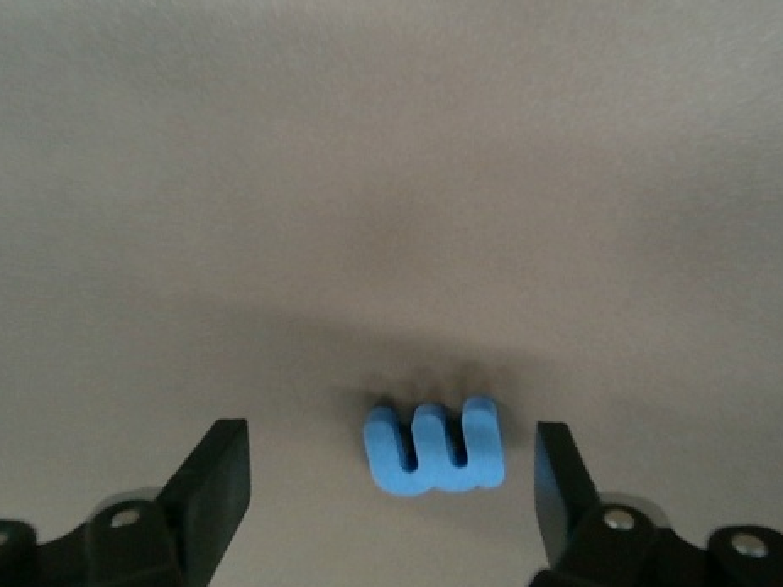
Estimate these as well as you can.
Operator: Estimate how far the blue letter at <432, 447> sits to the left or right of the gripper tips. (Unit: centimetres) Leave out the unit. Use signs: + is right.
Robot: 1.0
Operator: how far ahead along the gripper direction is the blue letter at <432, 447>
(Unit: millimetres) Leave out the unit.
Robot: 6
